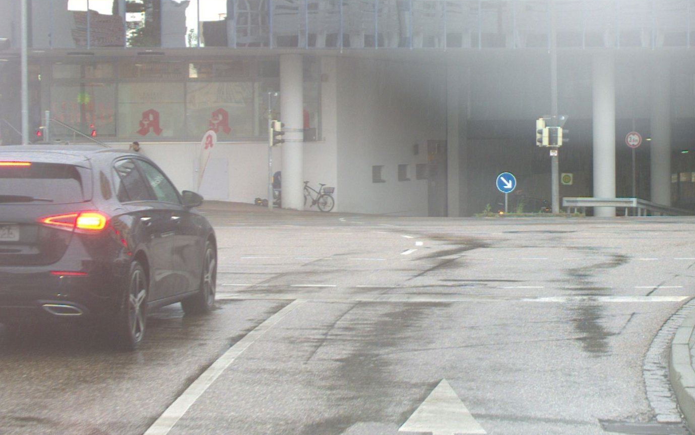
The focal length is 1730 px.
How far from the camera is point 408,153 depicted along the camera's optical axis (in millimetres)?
68042

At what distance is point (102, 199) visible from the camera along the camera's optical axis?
11.9m

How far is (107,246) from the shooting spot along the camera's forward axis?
468 inches

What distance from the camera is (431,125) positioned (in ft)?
231

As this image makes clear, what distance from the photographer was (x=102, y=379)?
10.9m

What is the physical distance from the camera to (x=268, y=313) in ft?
49.2

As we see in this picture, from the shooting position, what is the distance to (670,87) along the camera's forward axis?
227 ft

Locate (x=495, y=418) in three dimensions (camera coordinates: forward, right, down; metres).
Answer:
(9.81, 0.84, 1.13)

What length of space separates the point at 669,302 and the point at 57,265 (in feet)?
21.2

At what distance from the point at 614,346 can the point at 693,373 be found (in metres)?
1.49

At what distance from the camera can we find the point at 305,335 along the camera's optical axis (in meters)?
13.3

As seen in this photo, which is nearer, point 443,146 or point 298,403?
point 298,403

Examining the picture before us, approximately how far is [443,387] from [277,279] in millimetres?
8229

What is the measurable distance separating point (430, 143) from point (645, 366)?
5797 cm

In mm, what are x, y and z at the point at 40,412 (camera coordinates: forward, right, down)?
(9558, -1688, 1062)

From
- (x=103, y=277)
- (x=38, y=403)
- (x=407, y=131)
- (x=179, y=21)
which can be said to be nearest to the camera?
(x=38, y=403)

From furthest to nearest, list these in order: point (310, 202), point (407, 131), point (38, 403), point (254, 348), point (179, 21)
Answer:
point (407, 131), point (310, 202), point (179, 21), point (254, 348), point (38, 403)

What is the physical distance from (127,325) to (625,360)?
11.7 feet

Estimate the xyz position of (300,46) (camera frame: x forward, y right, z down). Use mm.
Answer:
(57781, -1574, -5675)

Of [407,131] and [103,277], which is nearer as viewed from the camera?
[103,277]

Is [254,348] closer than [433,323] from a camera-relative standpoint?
Yes

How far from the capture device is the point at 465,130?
72.9 meters

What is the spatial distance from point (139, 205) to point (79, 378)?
4.29 feet
